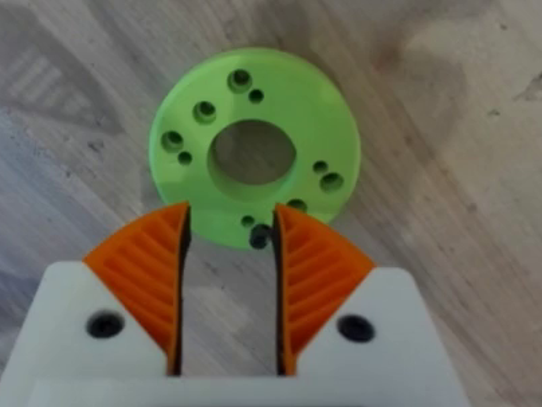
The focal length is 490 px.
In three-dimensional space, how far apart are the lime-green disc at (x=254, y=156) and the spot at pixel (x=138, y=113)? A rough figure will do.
5 centimetres
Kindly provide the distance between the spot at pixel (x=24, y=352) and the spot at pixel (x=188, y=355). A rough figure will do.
19 centimetres
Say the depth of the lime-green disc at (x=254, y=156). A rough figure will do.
22 centimetres
